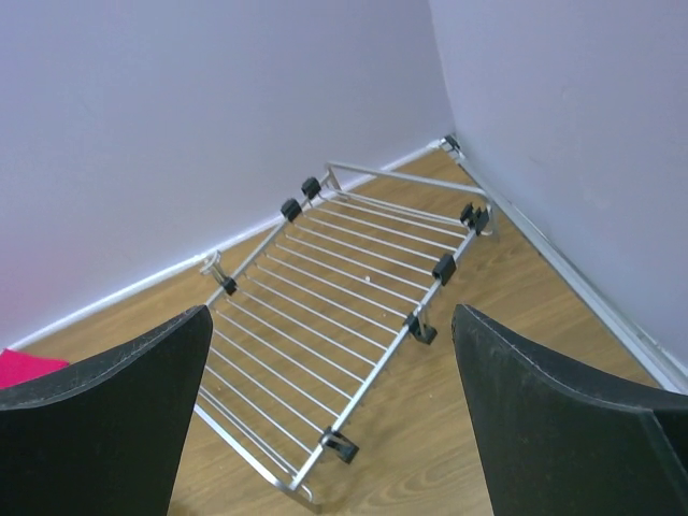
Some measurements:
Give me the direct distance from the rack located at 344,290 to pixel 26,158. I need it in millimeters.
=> That's roughly 528 millimeters.
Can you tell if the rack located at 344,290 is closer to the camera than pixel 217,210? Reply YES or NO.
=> YES
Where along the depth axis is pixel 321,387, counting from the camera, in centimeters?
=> The camera is 54.4 centimeters from pixel 321,387.
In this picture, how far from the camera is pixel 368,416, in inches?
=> 19.5 inches from the camera.
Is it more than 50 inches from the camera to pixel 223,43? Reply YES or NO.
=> NO
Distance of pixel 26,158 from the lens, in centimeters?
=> 63.9 centimeters from the camera.
